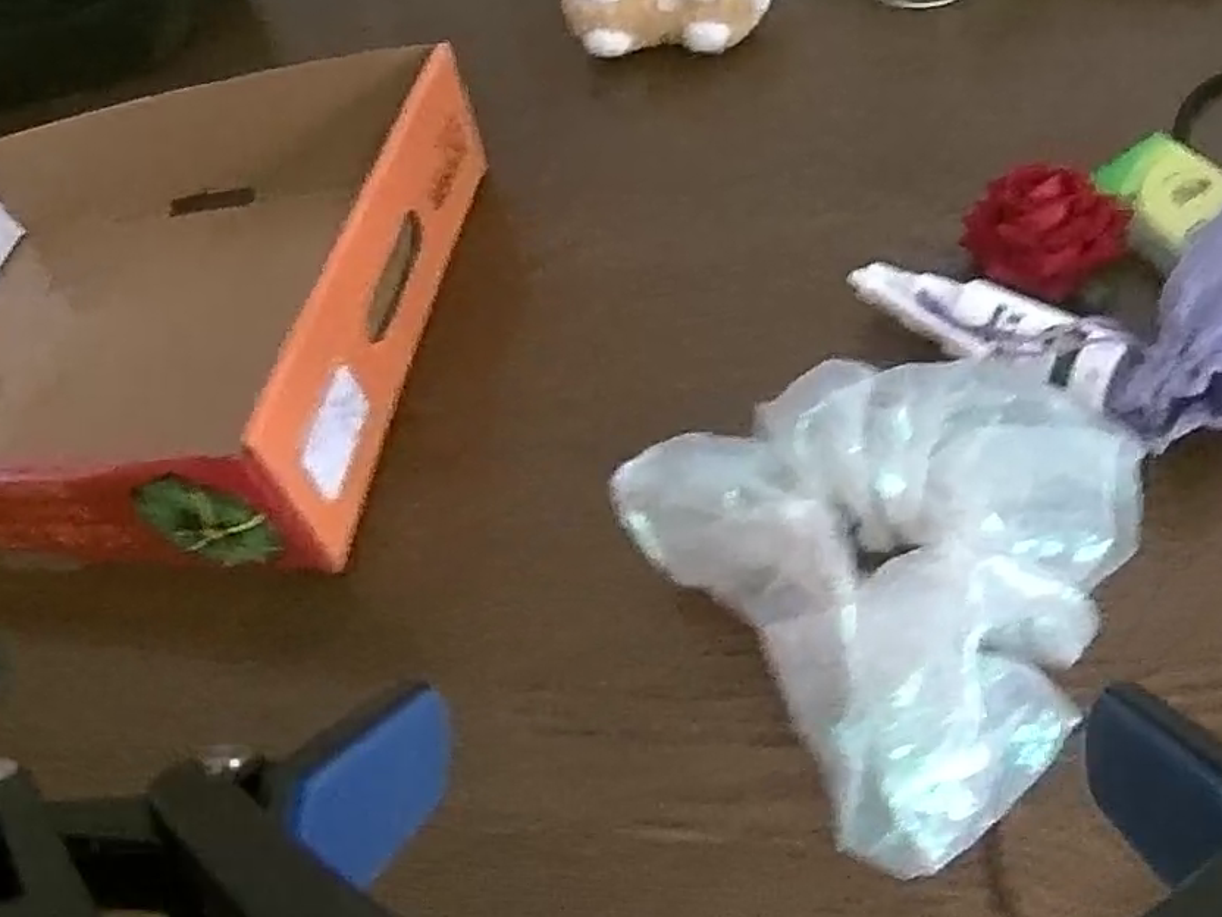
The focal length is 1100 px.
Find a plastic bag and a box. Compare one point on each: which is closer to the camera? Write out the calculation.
Plastic bag: at (914, 666), depth: about 26.9 cm
Box: at (138, 328), depth: about 46.9 cm
Compare the depths: 26.9 < 46.9
Answer: plastic bag
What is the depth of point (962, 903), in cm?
27.3
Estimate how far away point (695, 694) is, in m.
0.323
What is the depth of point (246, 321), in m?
0.457
